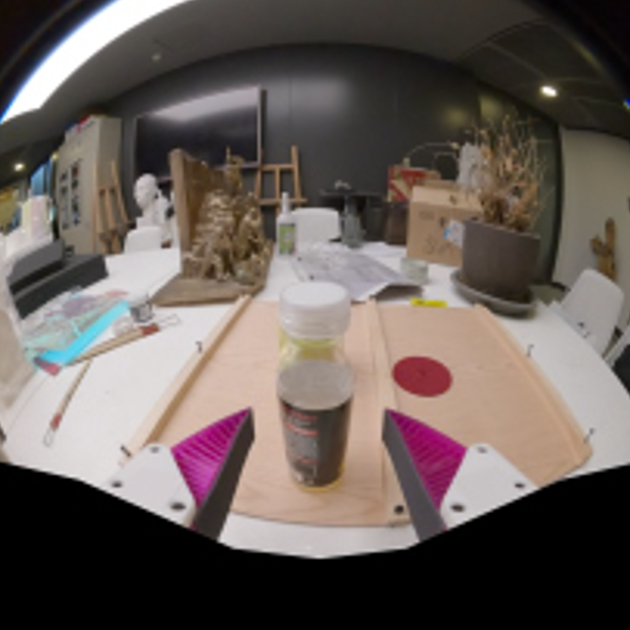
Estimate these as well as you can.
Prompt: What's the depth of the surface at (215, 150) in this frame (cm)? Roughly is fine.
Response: roughly 215 cm

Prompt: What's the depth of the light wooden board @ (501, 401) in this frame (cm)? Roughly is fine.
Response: roughly 30 cm

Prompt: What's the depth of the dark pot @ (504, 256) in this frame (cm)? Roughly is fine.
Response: roughly 50 cm

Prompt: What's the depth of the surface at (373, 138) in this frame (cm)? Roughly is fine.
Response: roughly 212 cm

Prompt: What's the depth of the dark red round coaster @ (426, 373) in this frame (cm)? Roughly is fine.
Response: roughly 37 cm

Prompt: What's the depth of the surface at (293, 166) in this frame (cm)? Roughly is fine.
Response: roughly 225 cm

